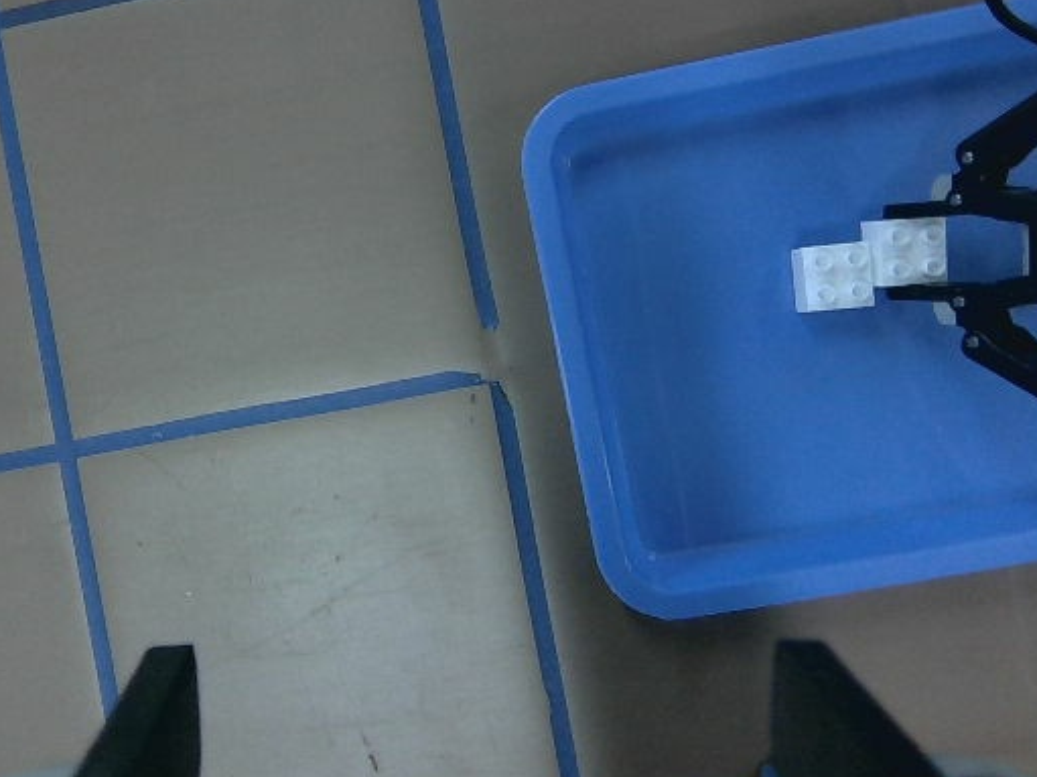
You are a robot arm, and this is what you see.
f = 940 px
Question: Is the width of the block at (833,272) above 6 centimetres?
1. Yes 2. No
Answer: 2

